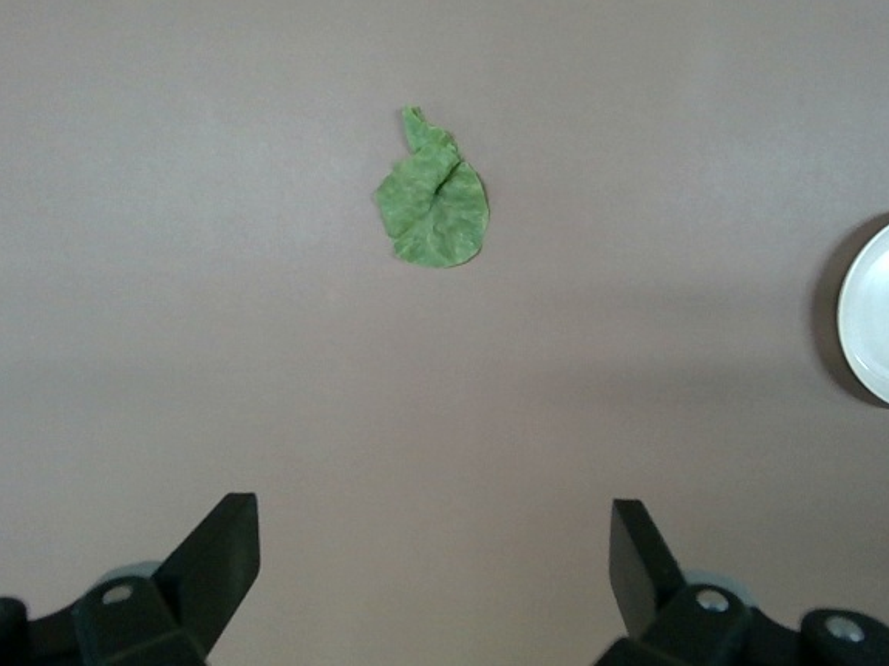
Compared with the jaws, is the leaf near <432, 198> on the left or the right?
Left.

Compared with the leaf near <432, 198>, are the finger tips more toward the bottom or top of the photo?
Bottom.

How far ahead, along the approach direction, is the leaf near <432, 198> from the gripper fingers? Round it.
Approx. 41 centimeters.

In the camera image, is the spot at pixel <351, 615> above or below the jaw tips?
Below.

